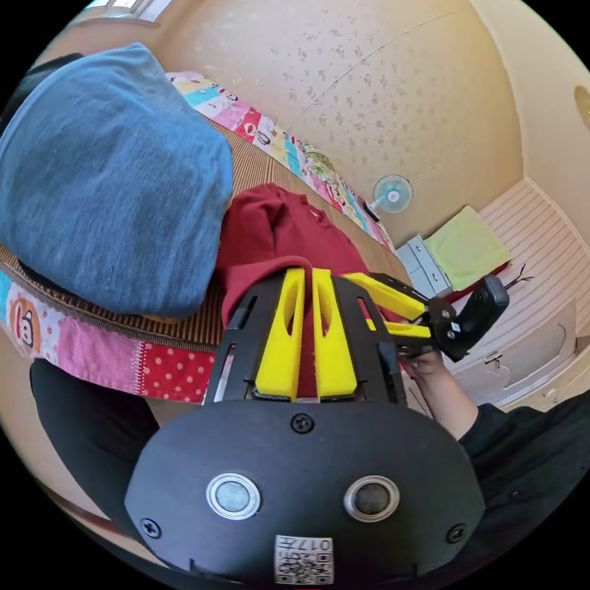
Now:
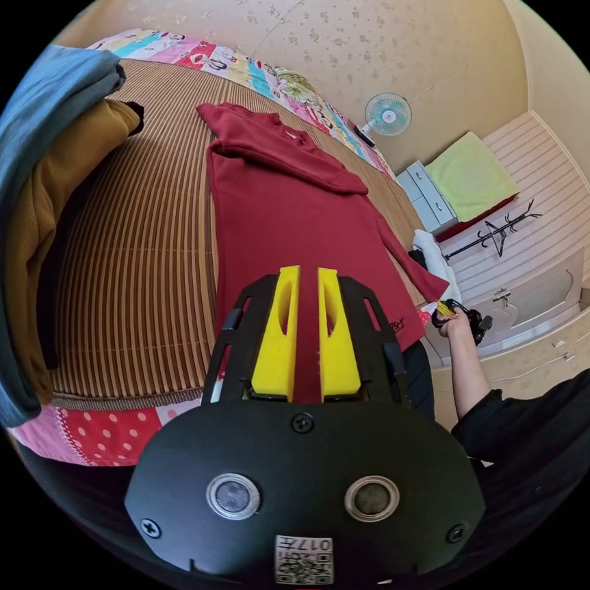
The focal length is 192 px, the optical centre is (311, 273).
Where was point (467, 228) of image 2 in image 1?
[461, 297]
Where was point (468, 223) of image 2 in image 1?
[462, 292]
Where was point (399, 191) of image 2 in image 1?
[396, 262]
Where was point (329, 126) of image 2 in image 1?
[342, 203]
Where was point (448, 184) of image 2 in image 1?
[445, 256]
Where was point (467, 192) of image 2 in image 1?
[462, 263]
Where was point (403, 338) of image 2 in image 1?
hidden
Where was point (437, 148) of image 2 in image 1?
[436, 223]
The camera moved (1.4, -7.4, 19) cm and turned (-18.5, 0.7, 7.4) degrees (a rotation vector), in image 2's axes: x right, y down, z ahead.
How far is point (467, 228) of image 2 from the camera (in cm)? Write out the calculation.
Match in image 1: (461, 297)
Lens distortion: too large to triangulate
Estimated depth ≈ 223.0 cm
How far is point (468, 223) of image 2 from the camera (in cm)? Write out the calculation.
Match in image 1: (462, 292)
Lens distortion: too large to triangulate
Estimated depth ≈ 214.8 cm
